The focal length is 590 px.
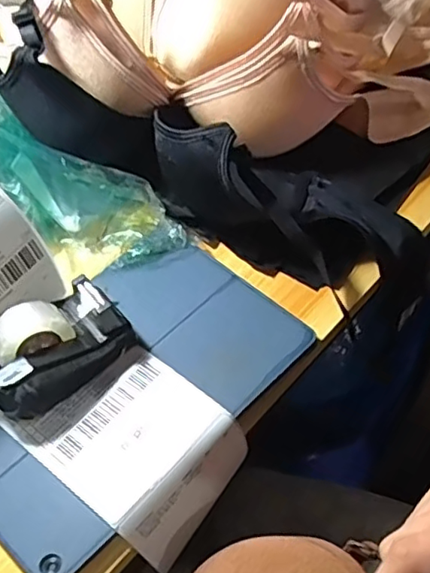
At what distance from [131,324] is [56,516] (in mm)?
144

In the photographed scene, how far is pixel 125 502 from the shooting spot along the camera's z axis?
0.34 meters

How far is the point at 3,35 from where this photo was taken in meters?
0.46

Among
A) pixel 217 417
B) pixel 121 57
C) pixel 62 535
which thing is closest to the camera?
pixel 62 535

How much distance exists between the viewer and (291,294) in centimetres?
44.9

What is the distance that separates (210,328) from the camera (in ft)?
1.38

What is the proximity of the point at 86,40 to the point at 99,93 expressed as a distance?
33 millimetres

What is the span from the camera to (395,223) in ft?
1.55

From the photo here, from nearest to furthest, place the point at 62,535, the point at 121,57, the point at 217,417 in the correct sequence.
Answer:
1. the point at 62,535
2. the point at 217,417
3. the point at 121,57

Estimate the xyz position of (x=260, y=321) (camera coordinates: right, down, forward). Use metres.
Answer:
(0.032, 0.026, 0.421)

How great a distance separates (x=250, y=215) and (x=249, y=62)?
10.9 cm

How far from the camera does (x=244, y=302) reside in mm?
432

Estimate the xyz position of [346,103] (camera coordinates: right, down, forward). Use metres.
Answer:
(0.096, -0.130, 0.460)

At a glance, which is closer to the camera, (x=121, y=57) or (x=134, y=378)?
(x=134, y=378)

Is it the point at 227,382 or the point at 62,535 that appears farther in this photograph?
the point at 227,382

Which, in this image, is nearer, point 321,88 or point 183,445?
point 183,445

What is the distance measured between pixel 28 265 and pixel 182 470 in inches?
6.54

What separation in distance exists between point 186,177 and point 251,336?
0.12 m

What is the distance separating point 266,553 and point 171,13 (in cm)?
43.5

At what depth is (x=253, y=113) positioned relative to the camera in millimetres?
449

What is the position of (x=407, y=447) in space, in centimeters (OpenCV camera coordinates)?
(38.1, 31.8, 111.7)

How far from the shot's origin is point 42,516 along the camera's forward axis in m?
0.34

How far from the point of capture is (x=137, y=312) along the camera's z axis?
0.43 metres
